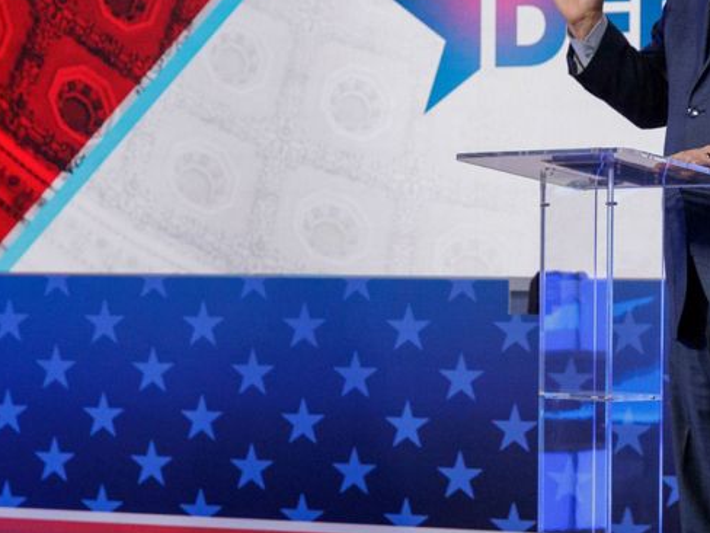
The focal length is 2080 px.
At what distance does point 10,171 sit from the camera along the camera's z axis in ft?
22.2

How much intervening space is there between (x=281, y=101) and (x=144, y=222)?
0.60 m

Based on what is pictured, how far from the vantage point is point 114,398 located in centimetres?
580

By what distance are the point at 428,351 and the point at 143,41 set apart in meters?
1.71

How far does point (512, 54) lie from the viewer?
6.26 meters

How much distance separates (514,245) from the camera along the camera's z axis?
20.5 feet

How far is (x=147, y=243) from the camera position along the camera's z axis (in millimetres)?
6647

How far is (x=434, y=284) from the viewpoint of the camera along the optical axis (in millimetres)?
5520

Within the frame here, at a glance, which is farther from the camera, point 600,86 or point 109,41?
point 109,41

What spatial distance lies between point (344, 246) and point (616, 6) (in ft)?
3.66

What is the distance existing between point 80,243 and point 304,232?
29.7 inches

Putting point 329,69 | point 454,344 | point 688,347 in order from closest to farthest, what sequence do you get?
1. point 688,347
2. point 454,344
3. point 329,69

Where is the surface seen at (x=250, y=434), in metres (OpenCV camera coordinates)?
(-0.28, 0.46, 5.65)

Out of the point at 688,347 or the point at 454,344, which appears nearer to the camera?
the point at 688,347

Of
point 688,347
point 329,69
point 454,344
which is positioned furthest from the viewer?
point 329,69

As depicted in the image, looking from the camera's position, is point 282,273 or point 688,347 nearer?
point 688,347

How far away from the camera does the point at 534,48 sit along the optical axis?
246 inches

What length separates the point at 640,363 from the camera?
285 centimetres

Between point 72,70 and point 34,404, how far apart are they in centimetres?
133

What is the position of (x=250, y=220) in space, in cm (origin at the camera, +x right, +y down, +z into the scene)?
(-33, -14, 656)

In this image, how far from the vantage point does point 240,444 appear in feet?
18.6

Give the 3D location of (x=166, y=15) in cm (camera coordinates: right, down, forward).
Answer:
(-60, -80, 661)

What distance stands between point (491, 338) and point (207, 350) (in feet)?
2.62
